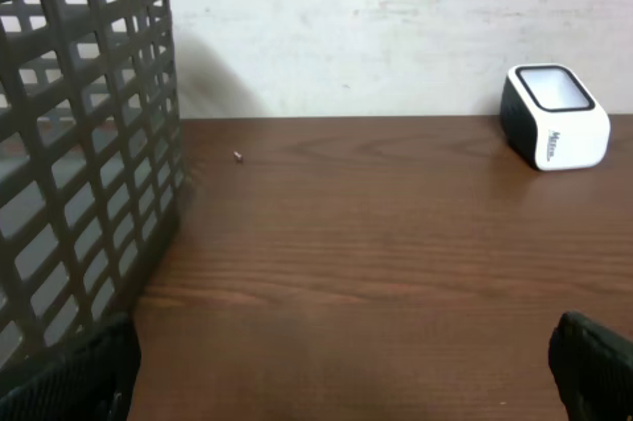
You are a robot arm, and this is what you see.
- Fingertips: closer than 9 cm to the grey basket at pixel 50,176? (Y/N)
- N
